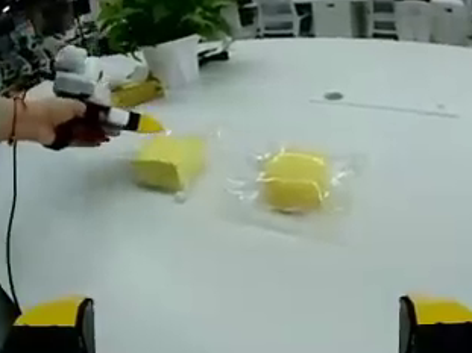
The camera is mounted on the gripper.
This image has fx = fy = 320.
Which one is closer up, the plant or the dangling yellow silicone block near x=169, y=162?
A: the dangling yellow silicone block B: the plant
=> A: the dangling yellow silicone block
open gripper how much for the dangling yellow silicone block near x=169, y=162?
A: 10 cm B: 2 cm C: 5 cm
=> A: 10 cm
